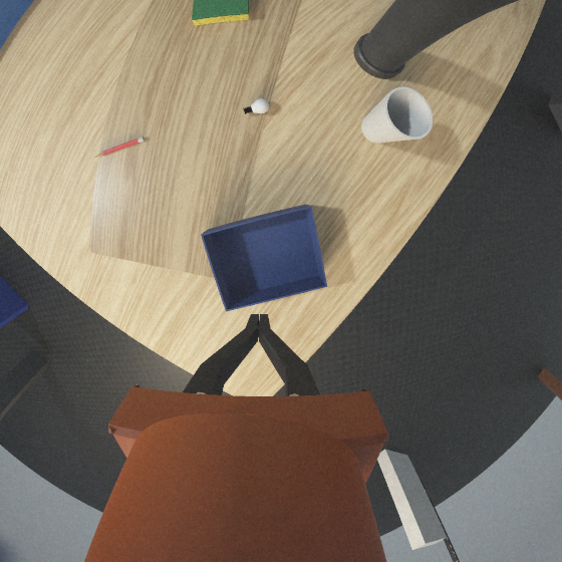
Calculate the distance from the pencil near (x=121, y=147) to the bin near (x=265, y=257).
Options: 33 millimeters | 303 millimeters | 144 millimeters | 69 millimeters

303 millimeters

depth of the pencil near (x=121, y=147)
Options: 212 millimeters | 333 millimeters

333 millimeters

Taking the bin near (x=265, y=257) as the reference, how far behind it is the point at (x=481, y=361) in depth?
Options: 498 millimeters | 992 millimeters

992 millimeters

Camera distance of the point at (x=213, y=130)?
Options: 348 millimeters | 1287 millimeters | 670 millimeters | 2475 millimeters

348 millimeters

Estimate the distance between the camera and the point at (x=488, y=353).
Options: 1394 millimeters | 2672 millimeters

1394 millimeters

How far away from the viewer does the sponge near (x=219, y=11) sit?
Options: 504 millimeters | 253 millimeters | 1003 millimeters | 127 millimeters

253 millimeters

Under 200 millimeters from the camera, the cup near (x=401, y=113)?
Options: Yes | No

No

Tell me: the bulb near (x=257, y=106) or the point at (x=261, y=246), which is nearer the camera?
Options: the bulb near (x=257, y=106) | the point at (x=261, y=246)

the bulb near (x=257, y=106)

